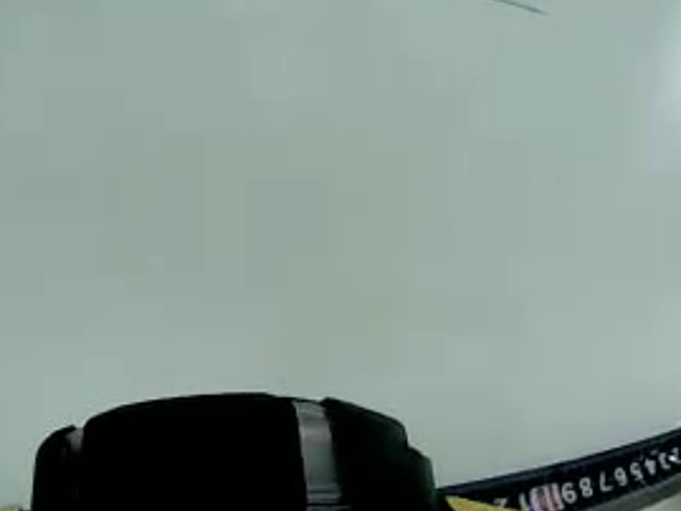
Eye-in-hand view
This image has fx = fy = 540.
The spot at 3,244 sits 17 centimeters from the camera.
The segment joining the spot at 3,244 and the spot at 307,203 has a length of 12 centimeters.
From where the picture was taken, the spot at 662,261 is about 28 centimeters away.
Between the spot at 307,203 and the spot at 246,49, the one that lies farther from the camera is the spot at 246,49.
